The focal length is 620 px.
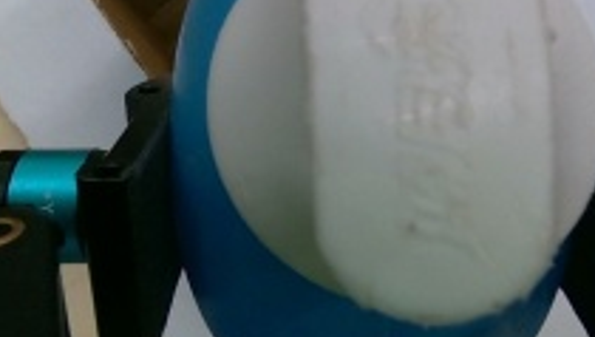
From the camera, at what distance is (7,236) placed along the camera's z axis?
0.07 m

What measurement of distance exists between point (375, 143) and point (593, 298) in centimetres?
5.0

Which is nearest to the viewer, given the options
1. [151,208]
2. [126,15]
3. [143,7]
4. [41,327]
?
[41,327]

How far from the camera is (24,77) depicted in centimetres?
44.4

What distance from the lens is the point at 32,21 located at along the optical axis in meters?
0.45

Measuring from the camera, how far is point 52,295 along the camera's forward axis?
62 millimetres

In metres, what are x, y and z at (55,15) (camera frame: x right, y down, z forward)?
(-0.178, -0.113, 0.443)

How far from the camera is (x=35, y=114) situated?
44.2 cm

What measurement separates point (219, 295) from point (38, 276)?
3.1 centimetres

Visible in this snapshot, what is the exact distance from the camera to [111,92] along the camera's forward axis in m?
0.44

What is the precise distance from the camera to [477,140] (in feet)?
0.20

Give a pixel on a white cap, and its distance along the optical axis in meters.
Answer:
[412, 148], 0.060 meters

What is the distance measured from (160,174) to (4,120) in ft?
1.38

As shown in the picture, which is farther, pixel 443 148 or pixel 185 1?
pixel 185 1

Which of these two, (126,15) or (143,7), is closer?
(126,15)

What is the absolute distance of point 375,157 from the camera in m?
0.06

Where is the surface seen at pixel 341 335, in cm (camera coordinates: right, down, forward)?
(0.6, 2.3, 8.6)
